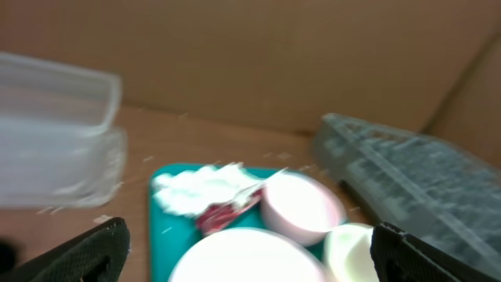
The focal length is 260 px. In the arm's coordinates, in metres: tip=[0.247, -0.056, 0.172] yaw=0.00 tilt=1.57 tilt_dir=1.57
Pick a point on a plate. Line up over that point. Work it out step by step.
Plate: at (243, 254)
Spot straight below the gripper: below the picture
Offset right in the picture ≈ 0.049 m
Offset up in the picture ≈ 0.139 m
Picture right, in the arm's axes = (cos(yaw), sin(yaw)) = (cos(0.00), sin(0.00)) = (1.000, 0.000)
Picture up, in the arm's axes = (-sin(yaw), cos(yaw)) = (0.000, 1.000)
Move = offset right * picture right + offset up * picture up = 0.049 * (1.000, 0.000) + 0.139 * (0.000, 1.000) = (0.049, 0.139) m
New position = tip + move = (0.247, -0.056) + (0.049, 0.139) = (0.296, 0.083) m
Length of the move = sqrt(0.049^2 + 0.139^2) = 0.147 m
Lined up to begin with (within 0.02 m)? 0.147 >= 0.02, so no
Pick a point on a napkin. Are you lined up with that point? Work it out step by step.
Napkin: at (200, 188)
Spot straight below the gripper: below the picture
Offset right in the picture ≈ -0.021 m
Offset up in the picture ≈ 0.214 m
Picture right, in the arm's axes = (cos(yaw), sin(yaw)) = (cos(0.00), sin(0.00)) = (1.000, 0.000)
Picture up, in the arm's axes = (-sin(yaw), cos(yaw)) = (0.000, 1.000)
Move = offset right * picture right + offset up * picture up = -0.021 * (1.000, 0.000) + 0.214 * (0.000, 1.000) = (-0.021, 0.214) m
New position = tip + move = (0.247, -0.056) + (-0.021, 0.214) = (0.226, 0.158) m
Length of the move = sqrt((-0.021)^2 + 0.214^2) = 0.215 m
Lined up (within 0.02 m)? 0.215 >= 0.02, so no
